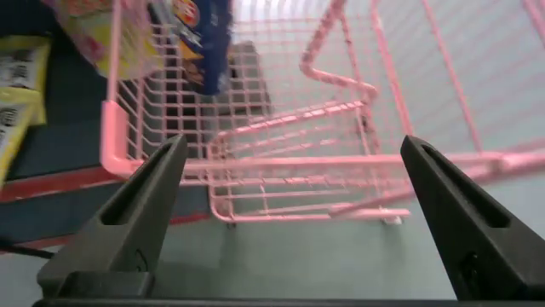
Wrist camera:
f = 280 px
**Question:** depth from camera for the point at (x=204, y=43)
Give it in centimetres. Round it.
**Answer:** 31

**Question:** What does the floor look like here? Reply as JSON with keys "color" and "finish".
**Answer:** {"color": "light grey", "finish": "smooth"}

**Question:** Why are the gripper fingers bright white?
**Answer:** They aren't white, the gripper fingers are black or dark grey.

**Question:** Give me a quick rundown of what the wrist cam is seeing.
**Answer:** A pink wire-frame cart or basket fills much of the view, with a blue package in its upper part. Some yellow packets sit on a dark surface at the left edge. Two dark gripper fingers reach in from the bottom corners.

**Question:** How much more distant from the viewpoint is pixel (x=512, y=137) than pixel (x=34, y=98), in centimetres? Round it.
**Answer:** 62

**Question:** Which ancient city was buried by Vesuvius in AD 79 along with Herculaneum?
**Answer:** Pompeii

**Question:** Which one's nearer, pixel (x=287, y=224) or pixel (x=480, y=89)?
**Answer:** pixel (x=287, y=224)

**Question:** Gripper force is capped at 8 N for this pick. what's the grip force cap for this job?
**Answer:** 8 N

